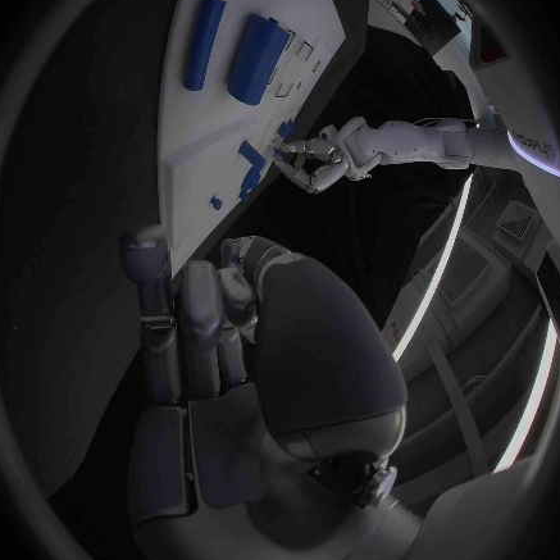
Query: Could you work out the distance between the surface at column 355, row 238 and the surface at column 180, row 177?
Result: Close to 1.063 meters.
Query: Need to know if the surface at column 396, row 256 is further from the camera than the surface at column 180, row 177. Reply YES or NO.
Result: YES
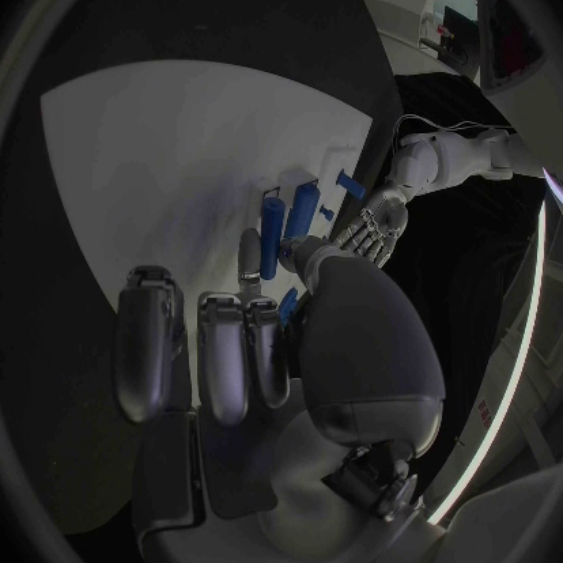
Query: Could you work out the distance between the surface at column 268, row 70 and the surface at column 181, row 226?
Result: Close to 0.097 meters.
Query: Need to know if the surface at column 263, row 121 is further from the camera than the surface at column 268, row 70. Reply YES or NO.
Result: YES
